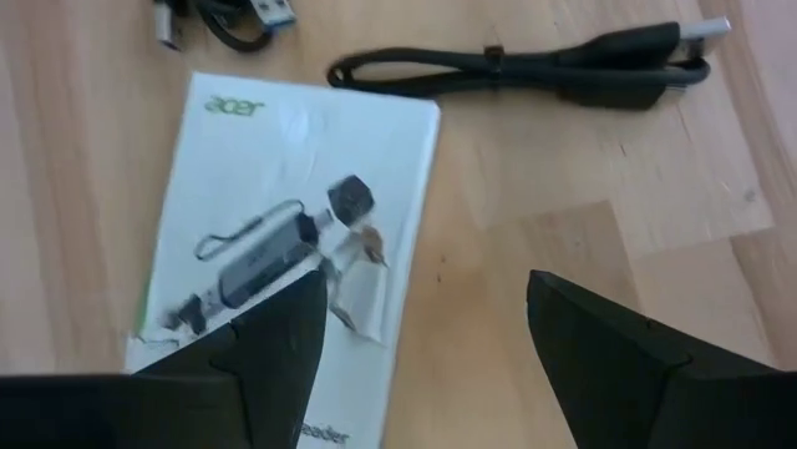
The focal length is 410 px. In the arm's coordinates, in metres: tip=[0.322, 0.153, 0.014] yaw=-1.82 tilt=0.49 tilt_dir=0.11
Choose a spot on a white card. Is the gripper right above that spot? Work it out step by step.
White card: pixel (293, 237)
Spot straight below the gripper: (441, 288)
Offset right in the image: about -0.043 m
Offset up in the image: about 0.016 m
Image right, in the arm's axes = (cos(yaw), sin(yaw)) = (cos(-1.82), sin(-1.82)) = (-0.247, -0.969)
Image up, in the arm's axes = (-sin(yaw), cos(yaw)) = (0.969, -0.247)
Move = offset right * image right + offset up * image up = -0.043 * (-0.247, -0.969) + 0.016 * (0.969, -0.247) = (0.026, 0.038) m
New position = tip + move = (0.322, 0.153) + (0.026, 0.038) = (0.348, 0.191) m
Distance to move = sqrt(0.026^2 + 0.038^2) = 0.046 m
Lined up (within 0.02 m)? 0.046 >= 0.02, so no
